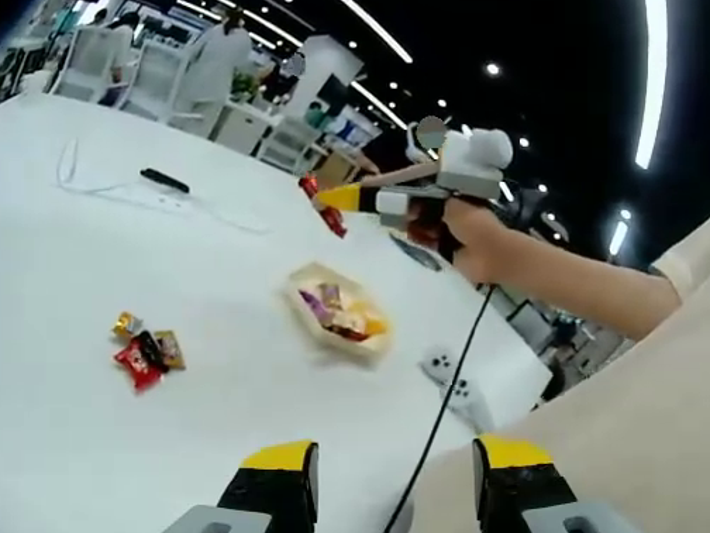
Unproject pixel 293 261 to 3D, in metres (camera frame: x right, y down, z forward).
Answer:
(-0.121, -0.011, 0.581)

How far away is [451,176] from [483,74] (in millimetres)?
4373

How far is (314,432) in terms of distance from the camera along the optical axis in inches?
11.08

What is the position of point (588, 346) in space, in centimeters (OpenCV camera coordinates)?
(392.2, 125.3, 379.2)

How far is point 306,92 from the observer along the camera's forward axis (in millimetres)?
4242

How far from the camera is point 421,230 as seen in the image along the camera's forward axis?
0.330 meters

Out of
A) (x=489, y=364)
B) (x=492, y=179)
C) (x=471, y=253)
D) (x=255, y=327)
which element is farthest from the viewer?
(x=489, y=364)

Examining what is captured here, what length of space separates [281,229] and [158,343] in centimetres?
46.3

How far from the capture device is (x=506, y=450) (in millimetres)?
79

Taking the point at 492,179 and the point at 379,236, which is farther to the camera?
the point at 379,236

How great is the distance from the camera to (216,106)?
1.946 metres

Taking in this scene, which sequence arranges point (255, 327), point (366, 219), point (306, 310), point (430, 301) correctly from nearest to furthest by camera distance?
point (255, 327)
point (306, 310)
point (430, 301)
point (366, 219)

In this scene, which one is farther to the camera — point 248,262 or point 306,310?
point 248,262

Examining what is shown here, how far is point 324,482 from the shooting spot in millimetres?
231

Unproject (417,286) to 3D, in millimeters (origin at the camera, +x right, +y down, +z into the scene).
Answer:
(206, 66, 969)

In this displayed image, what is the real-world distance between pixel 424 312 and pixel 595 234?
503.4 cm

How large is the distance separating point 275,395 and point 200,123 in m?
1.871

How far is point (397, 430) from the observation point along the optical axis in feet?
1.158

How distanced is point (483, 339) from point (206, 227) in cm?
91.6

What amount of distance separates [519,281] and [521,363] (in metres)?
1.013

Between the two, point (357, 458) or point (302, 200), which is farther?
point (302, 200)

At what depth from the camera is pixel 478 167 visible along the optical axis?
10.60 inches

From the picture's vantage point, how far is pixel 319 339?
41.8 cm
